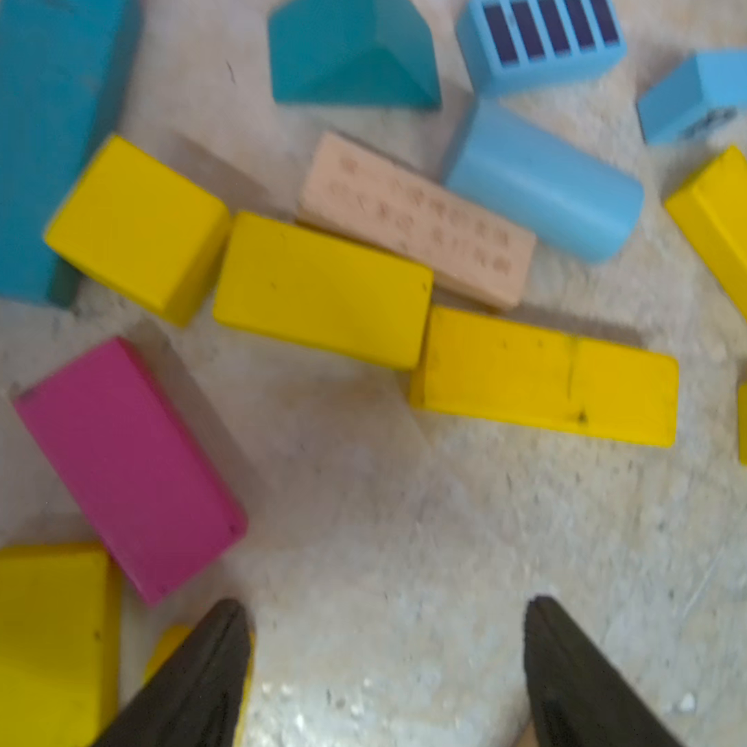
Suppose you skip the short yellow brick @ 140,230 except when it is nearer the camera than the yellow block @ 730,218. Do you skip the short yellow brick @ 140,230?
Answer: no
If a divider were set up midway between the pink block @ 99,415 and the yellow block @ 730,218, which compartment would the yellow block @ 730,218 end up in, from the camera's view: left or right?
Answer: right
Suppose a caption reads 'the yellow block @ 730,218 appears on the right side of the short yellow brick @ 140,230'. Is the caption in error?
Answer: no
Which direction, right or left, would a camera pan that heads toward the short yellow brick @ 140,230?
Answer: left
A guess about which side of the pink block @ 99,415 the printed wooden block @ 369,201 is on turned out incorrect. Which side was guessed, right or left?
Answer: left
